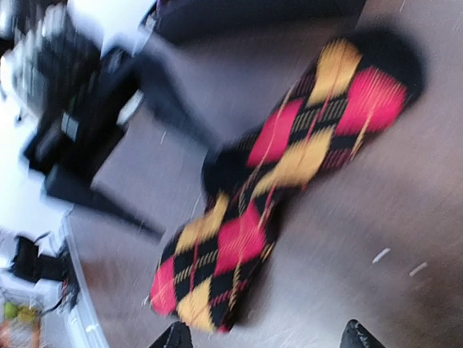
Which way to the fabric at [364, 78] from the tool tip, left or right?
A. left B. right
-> B
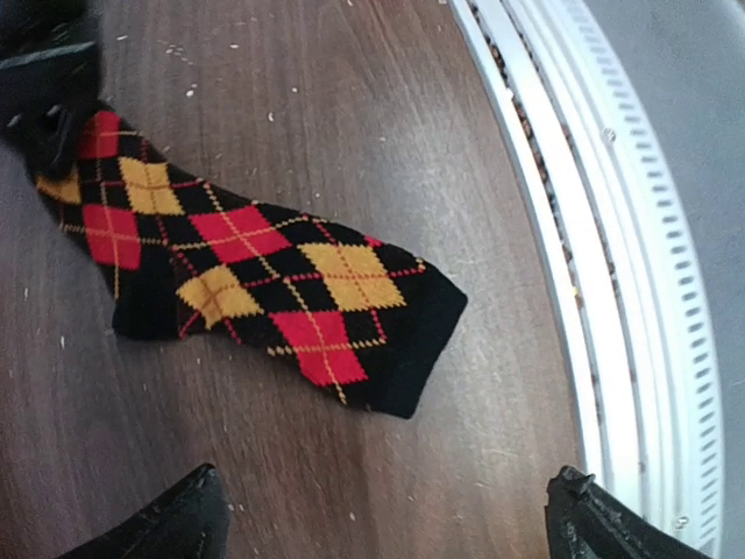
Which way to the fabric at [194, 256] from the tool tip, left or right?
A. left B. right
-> A
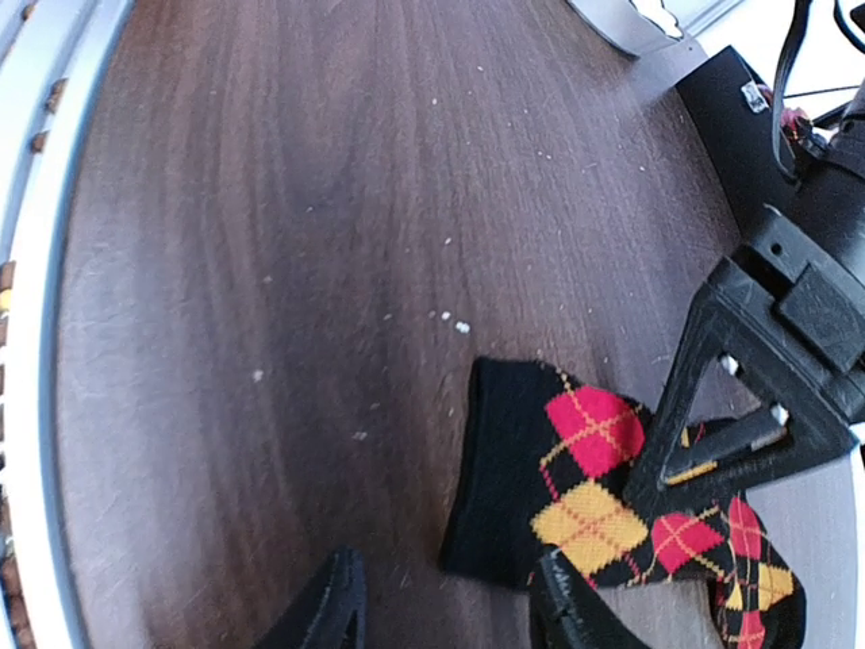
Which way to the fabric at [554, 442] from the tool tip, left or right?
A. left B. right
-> B
